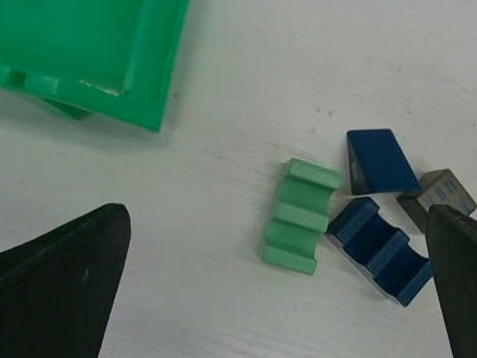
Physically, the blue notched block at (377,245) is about 6.2cm in length.
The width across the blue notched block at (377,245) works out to 3.0cm.
